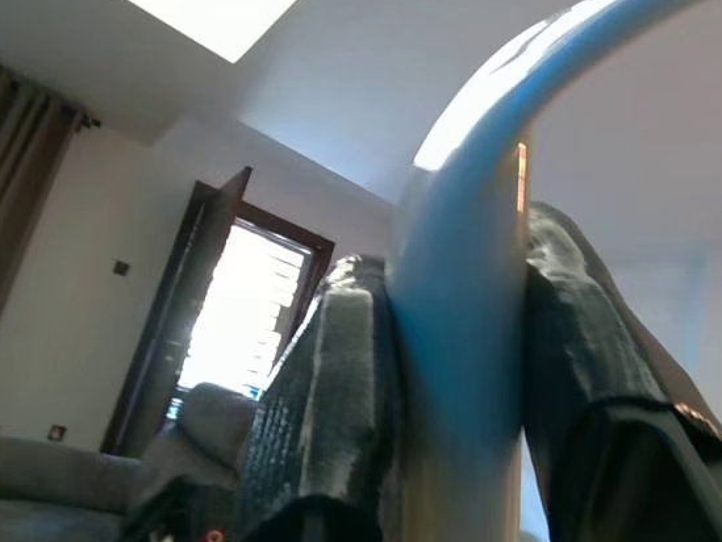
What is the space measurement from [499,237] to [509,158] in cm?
1.0

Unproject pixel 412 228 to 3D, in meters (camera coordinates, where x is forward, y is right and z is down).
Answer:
(0.072, 0.007, -0.006)

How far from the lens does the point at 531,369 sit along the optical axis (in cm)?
6.6

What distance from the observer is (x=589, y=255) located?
76 mm

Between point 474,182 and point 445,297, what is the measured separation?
0.016 meters

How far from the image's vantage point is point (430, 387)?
7.6cm

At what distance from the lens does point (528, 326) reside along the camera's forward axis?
71 mm

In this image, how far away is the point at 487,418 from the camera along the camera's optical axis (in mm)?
77

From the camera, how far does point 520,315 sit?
0.072 metres

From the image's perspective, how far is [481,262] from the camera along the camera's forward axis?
2.74 inches

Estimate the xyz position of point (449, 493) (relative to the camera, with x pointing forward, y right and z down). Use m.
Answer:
(0.083, 0.014, 0.035)

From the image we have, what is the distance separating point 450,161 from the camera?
67 mm

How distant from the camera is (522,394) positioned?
0.248 ft

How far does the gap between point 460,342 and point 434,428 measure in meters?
0.015

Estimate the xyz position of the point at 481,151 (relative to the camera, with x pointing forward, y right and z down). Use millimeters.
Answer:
(66, 15, -15)
